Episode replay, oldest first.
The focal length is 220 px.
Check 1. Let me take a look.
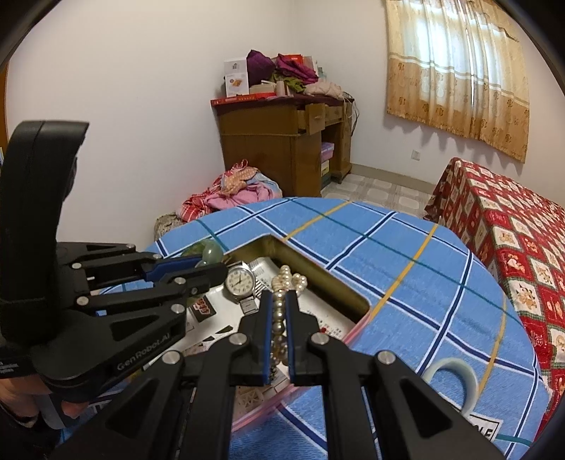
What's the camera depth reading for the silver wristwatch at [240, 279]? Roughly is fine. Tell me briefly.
Roughly 9 inches.
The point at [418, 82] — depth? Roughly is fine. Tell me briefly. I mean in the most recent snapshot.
Looks like 45 inches.
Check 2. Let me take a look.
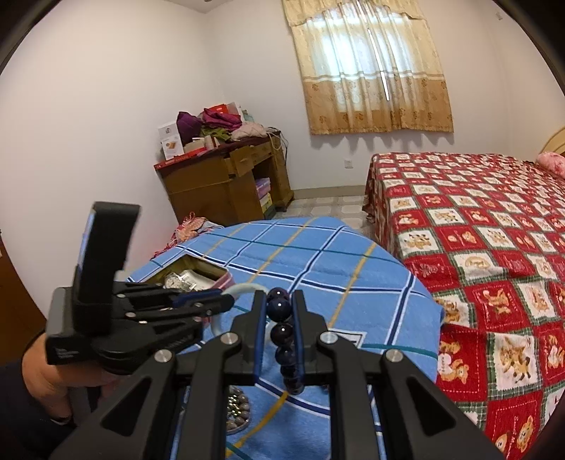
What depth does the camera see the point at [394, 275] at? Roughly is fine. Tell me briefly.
10 inches or so.
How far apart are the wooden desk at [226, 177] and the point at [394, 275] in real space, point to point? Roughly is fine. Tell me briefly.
About 46 inches.
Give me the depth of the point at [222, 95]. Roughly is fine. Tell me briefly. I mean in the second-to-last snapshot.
Looks like 46 inches.
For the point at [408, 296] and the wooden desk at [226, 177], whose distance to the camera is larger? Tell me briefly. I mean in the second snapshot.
Farther: the wooden desk at [226, 177]
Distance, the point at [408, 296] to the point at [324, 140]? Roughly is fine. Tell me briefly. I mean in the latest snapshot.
Around 84 inches, point to point.
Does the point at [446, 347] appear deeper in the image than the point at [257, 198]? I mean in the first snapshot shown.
No
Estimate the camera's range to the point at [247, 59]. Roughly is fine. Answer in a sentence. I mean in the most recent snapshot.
The camera is 67 inches from the point at [247, 59].
